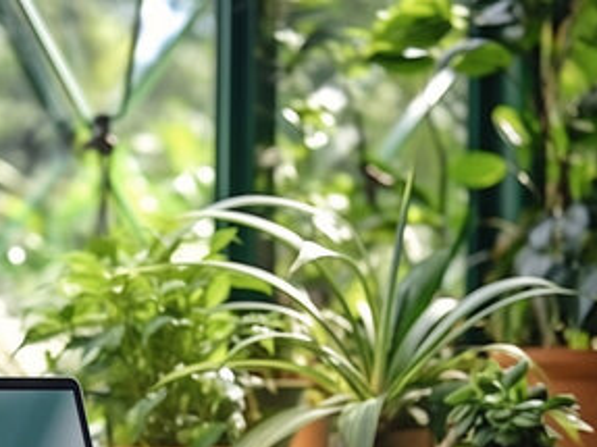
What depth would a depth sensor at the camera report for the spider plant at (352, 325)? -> Approximately 7.8 feet
